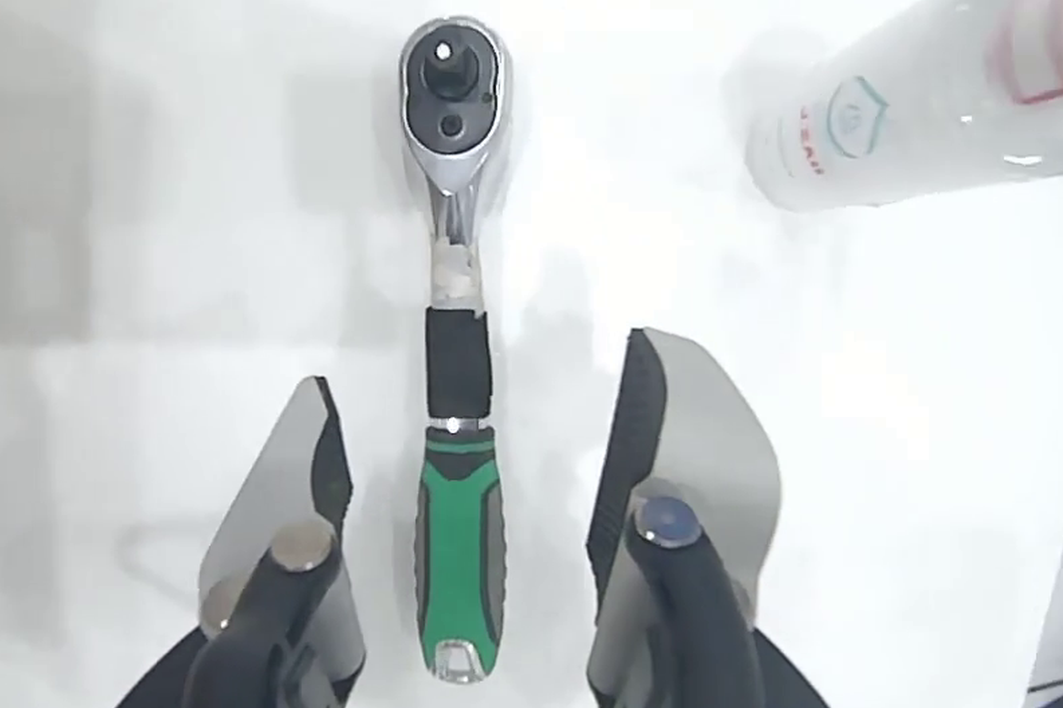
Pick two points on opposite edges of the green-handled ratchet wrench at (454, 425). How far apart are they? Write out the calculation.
True size: about 20.1 cm
Endpoints: (454, 18), (454, 681)
Size in the image = 681 - 18 = 663 px
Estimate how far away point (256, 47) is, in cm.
19.7
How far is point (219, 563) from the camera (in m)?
0.088
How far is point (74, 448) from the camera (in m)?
0.223
